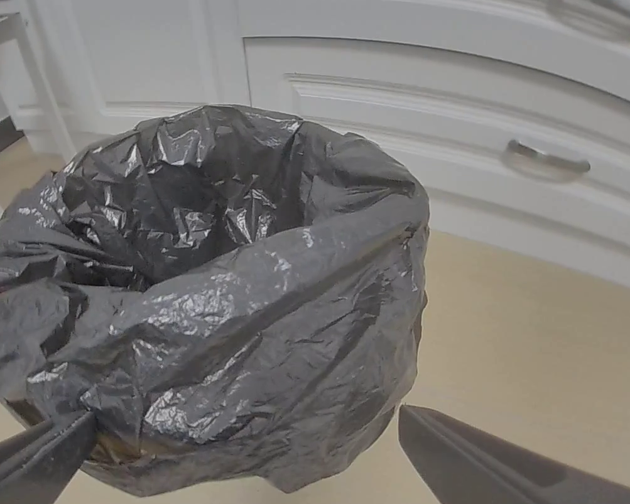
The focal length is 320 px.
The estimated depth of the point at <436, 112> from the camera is 38 cm.
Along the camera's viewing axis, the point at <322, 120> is 43 cm out.
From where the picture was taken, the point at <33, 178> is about 62 cm away.
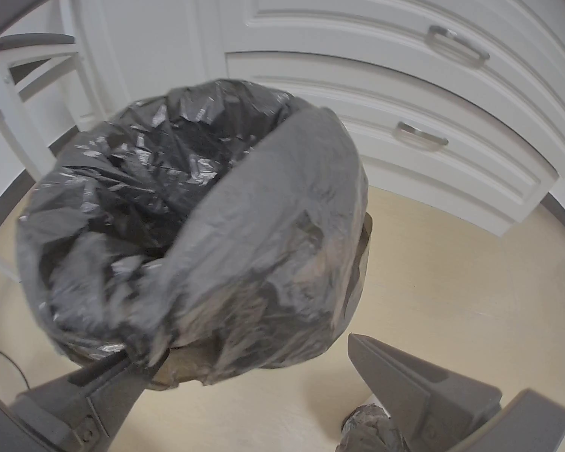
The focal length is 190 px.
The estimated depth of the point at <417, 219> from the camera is 42 cm.
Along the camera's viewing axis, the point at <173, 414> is 16 cm out.
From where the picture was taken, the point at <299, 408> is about 19 cm away.
